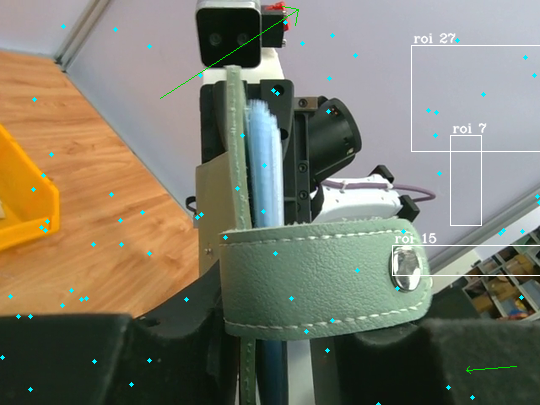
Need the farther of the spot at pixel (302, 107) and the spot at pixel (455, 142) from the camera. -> spot at pixel (455, 142)
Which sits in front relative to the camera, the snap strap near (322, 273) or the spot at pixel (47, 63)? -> snap strap near (322, 273)
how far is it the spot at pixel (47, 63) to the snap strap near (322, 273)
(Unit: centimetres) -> 104.7
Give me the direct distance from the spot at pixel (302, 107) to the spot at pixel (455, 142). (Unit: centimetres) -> 64.8
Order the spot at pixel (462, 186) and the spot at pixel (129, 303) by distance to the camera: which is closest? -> spot at pixel (129, 303)
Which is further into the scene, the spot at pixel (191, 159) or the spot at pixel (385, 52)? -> spot at pixel (191, 159)
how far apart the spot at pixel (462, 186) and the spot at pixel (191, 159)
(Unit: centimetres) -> 66.3
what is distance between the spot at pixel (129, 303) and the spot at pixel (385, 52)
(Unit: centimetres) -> 70.7
